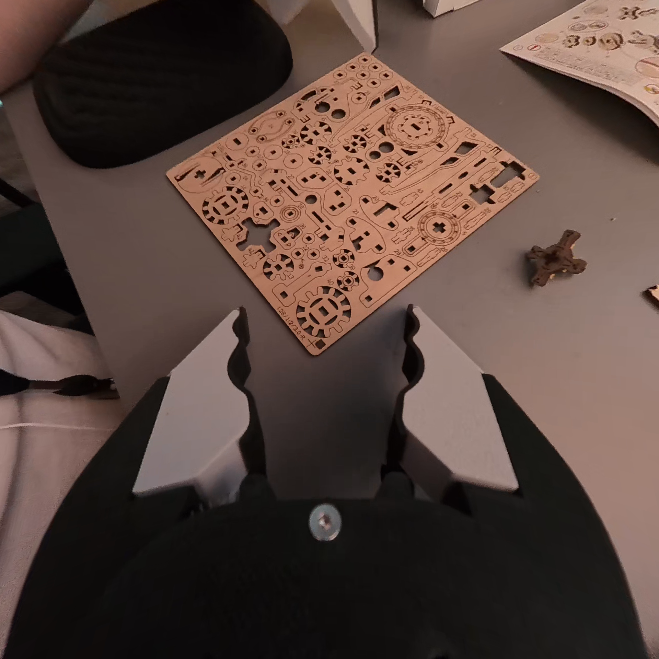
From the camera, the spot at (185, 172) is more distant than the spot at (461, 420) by eleven centimetres.
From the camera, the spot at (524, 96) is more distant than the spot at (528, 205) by three centimetres.
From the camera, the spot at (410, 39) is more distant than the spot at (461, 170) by four centimetres.
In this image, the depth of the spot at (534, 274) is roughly sixteen centimetres.
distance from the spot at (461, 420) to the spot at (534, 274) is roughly thirteen centimetres
